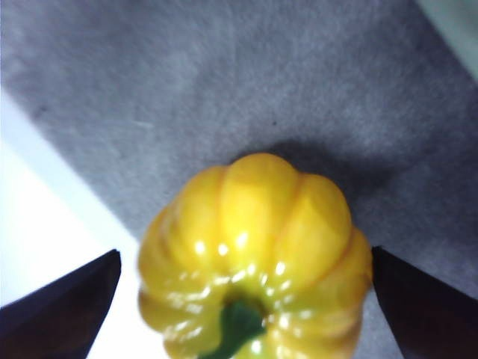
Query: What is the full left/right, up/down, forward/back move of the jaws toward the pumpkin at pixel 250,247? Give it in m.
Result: Right 0.001 meters, up 0.020 meters, back 0.023 meters.
